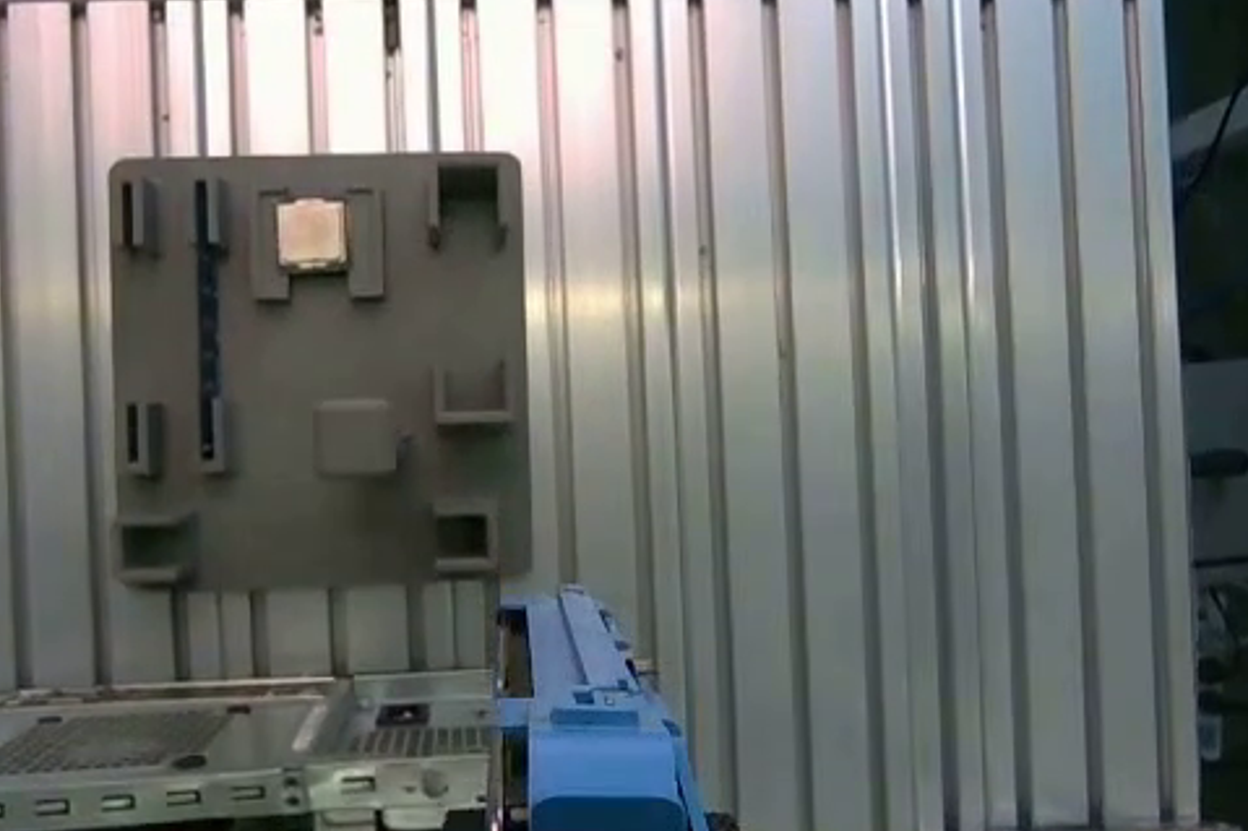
* **the grey fixture plate seen at (321, 324) breadth:** 20.5 cm
